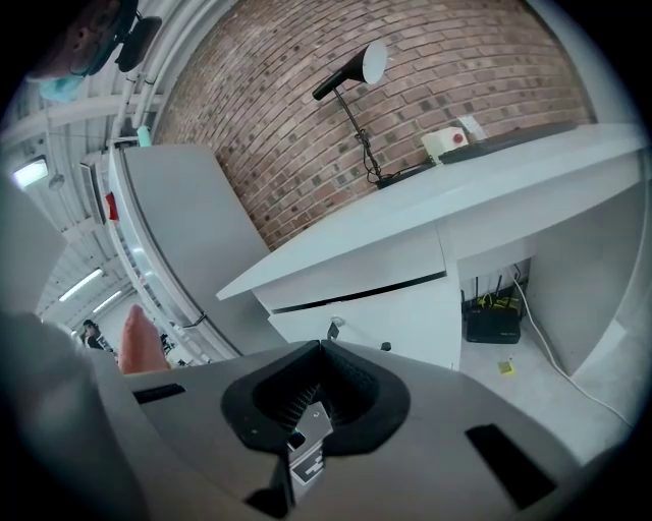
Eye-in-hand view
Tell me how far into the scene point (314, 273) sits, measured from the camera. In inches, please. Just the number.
7.7
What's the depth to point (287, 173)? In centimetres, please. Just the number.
65.4
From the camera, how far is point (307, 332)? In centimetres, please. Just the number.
25.4
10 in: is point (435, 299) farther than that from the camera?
no
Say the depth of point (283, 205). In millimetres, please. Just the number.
742
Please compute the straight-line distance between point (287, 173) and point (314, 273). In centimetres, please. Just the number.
65.6
